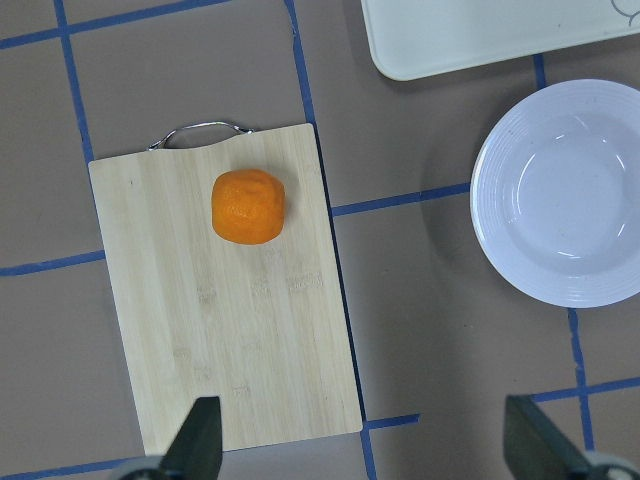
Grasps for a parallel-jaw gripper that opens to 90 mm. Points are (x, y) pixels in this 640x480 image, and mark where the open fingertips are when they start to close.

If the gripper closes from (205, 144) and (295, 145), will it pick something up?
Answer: No

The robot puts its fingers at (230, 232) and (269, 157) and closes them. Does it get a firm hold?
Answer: No

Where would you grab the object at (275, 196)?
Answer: [[205, 206], [295, 207]]

